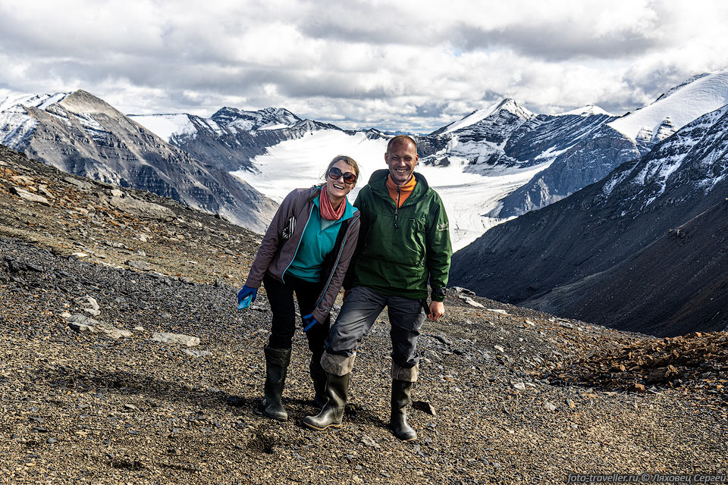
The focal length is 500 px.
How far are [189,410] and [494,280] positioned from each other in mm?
70087

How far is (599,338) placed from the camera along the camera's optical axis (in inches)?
558

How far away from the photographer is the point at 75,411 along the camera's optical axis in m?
4.79

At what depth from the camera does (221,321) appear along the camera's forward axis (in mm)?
9234

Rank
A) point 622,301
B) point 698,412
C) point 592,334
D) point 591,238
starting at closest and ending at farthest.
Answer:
point 698,412, point 592,334, point 622,301, point 591,238

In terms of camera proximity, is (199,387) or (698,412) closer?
(199,387)

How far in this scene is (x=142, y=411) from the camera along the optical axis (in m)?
5.04

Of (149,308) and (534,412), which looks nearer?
(534,412)

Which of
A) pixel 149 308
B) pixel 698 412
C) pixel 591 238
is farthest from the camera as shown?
pixel 591 238

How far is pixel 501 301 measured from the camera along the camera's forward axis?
58.8 metres

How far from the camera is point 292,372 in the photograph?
23.4 feet

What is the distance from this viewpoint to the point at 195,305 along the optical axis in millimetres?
9867

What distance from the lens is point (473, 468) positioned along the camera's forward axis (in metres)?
5.28

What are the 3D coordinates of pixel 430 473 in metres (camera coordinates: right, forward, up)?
(0.66, 5.02, -2.30)

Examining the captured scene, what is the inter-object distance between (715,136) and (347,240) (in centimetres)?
8003

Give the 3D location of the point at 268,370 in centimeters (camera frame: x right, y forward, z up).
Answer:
(-104, 544, -138)

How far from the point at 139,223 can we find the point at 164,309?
28.8 ft

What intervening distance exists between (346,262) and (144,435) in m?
2.47

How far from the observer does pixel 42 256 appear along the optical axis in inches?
388

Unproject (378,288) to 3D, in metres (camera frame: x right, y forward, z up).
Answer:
(0.15, 5.32, -0.48)

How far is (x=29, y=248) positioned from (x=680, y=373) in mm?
12586

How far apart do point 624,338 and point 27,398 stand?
15.4 m

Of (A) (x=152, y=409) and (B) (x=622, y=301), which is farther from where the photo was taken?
(B) (x=622, y=301)
